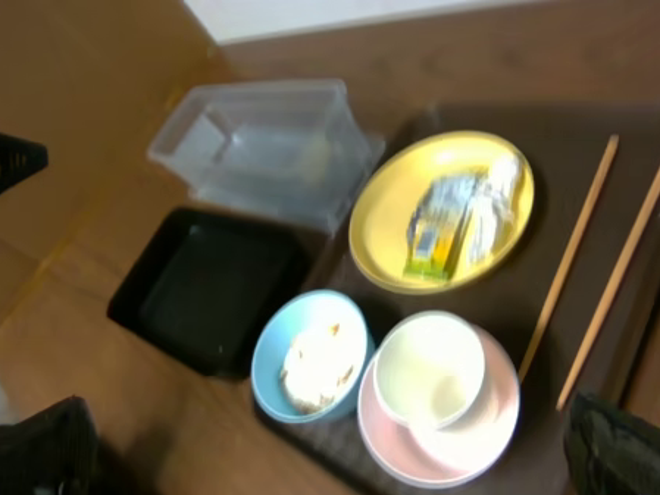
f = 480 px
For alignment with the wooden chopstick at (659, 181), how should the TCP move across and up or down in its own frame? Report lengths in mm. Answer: 268 to the right and 26 down
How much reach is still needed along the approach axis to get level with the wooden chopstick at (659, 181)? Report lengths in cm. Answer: 30.0
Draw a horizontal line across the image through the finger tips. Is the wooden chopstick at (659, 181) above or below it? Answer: above
